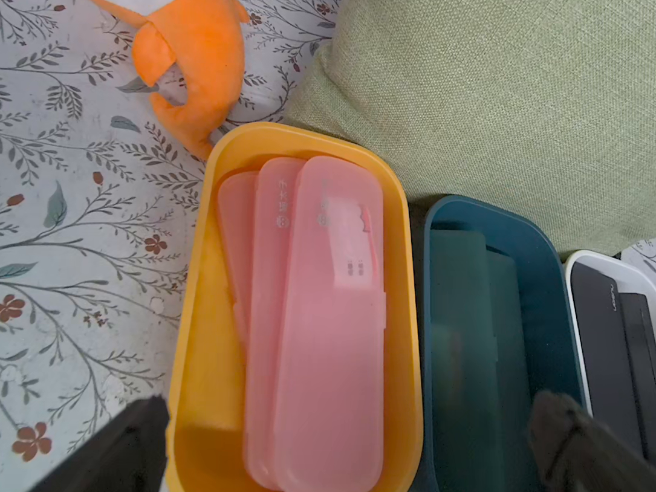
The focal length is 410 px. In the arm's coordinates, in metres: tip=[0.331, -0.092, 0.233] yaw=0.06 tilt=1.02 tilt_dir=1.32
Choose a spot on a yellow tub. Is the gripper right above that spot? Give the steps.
Yellow tub: at (206, 364)
Spot straight below the gripper: (215, 415)
Error right in the picture ≈ -0.010 m
Error up in the picture ≈ 0.030 m
Picture right, in the arm's axes = (cos(yaw), sin(yaw)) = (cos(0.06), sin(0.06)) = (0.998, 0.060)
Picture up, in the arm's axes = (-sin(yaw), cos(yaw)) = (-0.060, 0.998)
Move = error right × picture right + error up × picture up = -0.010 × (0.998, 0.060) + 0.030 × (-0.060, 0.998) = (-0.012, 0.029) m
Goal = tip + move = (0.331, -0.092) + (-0.012, 0.029) = (0.319, -0.063) m
Distance to move = √((-0.012)² + 0.029²) = 0.031 m
Lined up (within 0.02 m)? 0.031 ≥ 0.02, so no
